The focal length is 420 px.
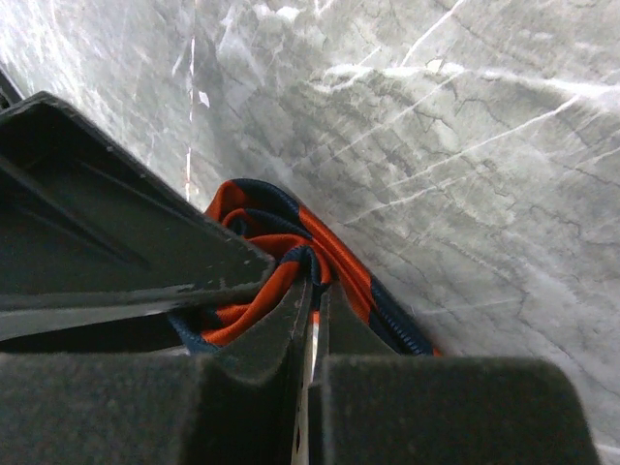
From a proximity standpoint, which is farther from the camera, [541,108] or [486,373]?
[541,108]

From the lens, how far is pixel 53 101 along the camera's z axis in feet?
0.386

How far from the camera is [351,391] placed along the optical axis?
0.032 meters

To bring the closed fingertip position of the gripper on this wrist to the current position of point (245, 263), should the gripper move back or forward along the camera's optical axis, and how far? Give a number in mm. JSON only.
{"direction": "back", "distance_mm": 26}

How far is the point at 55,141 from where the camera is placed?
0.404 feet

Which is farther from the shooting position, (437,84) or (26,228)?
(26,228)

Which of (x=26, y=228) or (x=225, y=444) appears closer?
(x=225, y=444)

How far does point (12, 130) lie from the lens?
111 millimetres

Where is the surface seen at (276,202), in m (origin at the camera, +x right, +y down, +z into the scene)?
(-0.012, -0.011, 0.151)

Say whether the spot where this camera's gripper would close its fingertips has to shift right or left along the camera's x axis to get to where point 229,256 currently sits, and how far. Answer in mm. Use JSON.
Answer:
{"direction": "left", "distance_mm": 27}

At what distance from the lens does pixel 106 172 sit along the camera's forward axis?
125 mm

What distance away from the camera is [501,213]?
0.291 feet

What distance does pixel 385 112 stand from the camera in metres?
0.100

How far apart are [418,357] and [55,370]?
0.095ft

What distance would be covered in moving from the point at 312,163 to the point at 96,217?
63 millimetres

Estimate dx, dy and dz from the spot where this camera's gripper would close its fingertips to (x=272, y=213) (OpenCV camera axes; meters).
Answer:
(-0.017, -0.025, 0.003)

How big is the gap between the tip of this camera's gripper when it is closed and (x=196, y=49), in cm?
9.4

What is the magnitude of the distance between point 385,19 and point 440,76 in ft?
0.057

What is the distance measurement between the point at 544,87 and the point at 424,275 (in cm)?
6.0

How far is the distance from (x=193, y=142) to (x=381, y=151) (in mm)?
112

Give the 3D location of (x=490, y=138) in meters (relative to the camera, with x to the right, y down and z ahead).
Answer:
(0.037, -0.019, 0.082)

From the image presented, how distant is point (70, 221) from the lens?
112mm

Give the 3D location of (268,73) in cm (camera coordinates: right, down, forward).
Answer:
(-1.2, -4.8, 12.7)

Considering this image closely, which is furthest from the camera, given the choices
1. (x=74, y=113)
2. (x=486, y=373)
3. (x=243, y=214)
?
(x=243, y=214)

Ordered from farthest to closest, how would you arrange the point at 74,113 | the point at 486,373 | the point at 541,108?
the point at 74,113
the point at 541,108
the point at 486,373

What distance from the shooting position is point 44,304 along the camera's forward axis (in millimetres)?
100

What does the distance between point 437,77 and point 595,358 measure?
0.230 feet
